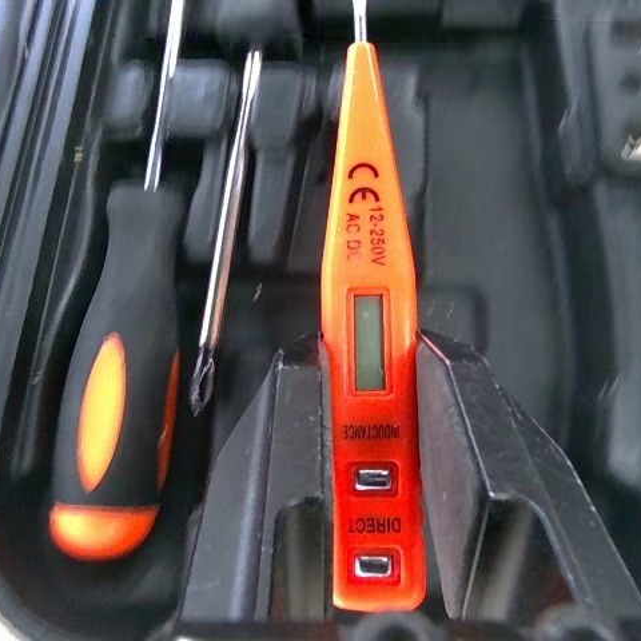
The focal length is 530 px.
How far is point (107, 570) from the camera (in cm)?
11.1
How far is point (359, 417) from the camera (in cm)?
9.0
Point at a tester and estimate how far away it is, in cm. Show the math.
Location: (362, 309)
Edge pixels: (323, 307), (416, 304)
Size in the image = sqrt((416 - 323)**2 + (307 - 304)**2) = 93 px
Real size ~ 1.6 cm
Distance from the camera = focal length * real size / size in the image = 530 * 1.6 / 93 = 9.1 cm
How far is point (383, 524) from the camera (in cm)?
9.0
